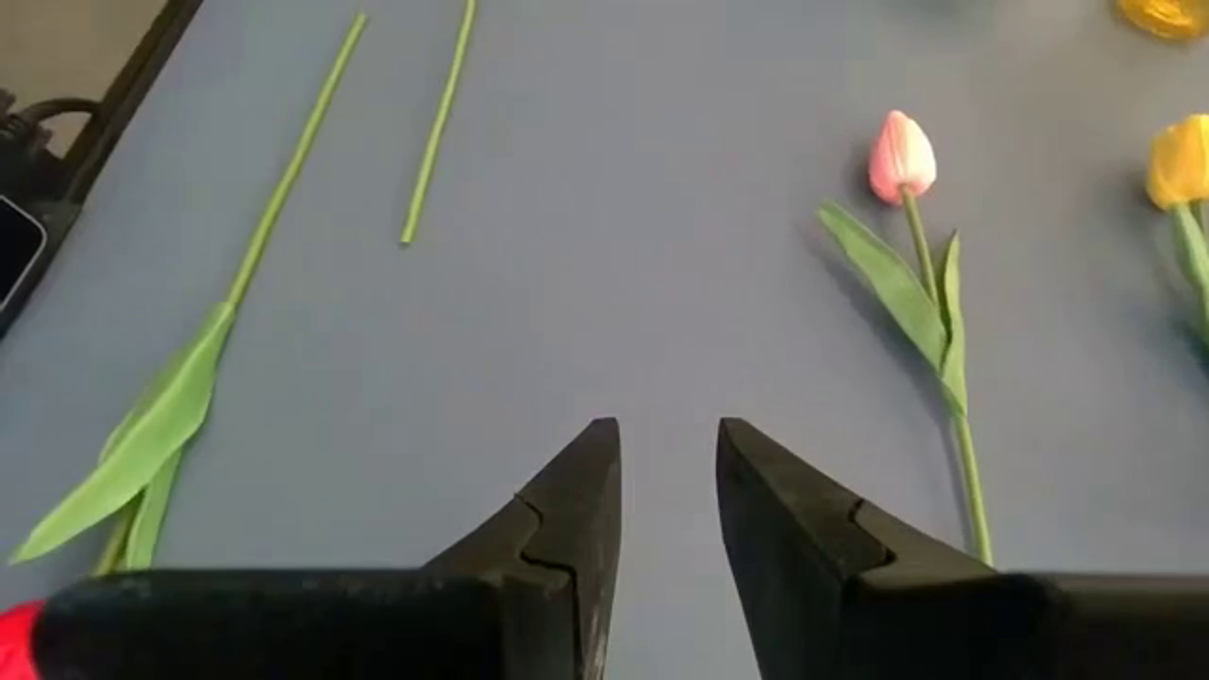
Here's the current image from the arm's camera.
Which way along the image's horizontal axis does the green leaf @ (x=165, y=416) need to go to meet the pink tulip @ (x=903, y=159)? Pick left or right.
(A) left
(B) right
Answer: (B) right
In the picture, would the pink tulip @ (x=903, y=159) be moved right or left to get to the green stem @ (x=261, y=235)?
(A) right
(B) left
Answer: (B) left
I'm curious, is the pink tulip @ (x=903, y=159) narrower than 80 millimeters?
(A) No
(B) Yes
Answer: (B) Yes
To bring the green leaf @ (x=165, y=416) over to the green stem @ (x=261, y=235), does the robot need to move it down or up in the image?
(A) down
(B) up
Answer: (B) up
